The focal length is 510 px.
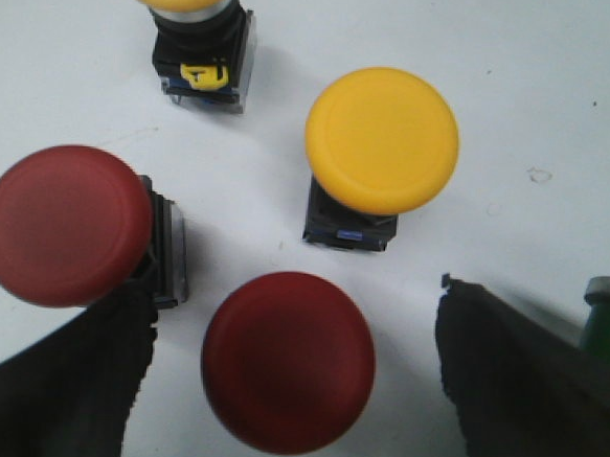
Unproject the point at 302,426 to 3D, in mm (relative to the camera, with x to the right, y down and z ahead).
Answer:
(0, 42, 113)

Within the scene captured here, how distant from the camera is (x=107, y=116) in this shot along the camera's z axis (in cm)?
20.1

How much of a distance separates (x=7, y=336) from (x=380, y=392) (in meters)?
0.133

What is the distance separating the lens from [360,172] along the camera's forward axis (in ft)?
0.401

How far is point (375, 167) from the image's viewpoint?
0.123m

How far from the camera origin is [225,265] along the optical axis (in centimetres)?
19.2

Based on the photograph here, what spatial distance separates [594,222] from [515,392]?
14.0 cm

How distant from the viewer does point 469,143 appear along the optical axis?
206 mm

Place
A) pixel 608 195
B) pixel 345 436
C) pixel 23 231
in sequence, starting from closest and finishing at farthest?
pixel 23 231 → pixel 345 436 → pixel 608 195

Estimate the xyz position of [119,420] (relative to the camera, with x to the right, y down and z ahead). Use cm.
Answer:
(-3.5, 3.6, 10.0)

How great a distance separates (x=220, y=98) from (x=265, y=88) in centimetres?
2.6

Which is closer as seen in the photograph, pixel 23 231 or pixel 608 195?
pixel 23 231

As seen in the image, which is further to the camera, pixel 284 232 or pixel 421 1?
pixel 421 1

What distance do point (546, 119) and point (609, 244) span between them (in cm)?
5.4

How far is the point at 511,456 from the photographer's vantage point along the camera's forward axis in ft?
0.294

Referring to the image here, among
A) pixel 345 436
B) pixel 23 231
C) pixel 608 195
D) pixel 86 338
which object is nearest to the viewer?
pixel 86 338

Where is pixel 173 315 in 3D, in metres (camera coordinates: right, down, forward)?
(-0.048, 0.031, 0.188)

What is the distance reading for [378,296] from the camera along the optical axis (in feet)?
0.632

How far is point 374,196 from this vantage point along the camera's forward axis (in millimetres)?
122

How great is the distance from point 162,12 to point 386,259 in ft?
0.378

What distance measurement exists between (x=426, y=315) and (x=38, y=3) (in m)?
0.201

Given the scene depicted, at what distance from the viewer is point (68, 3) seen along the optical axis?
0.210 m
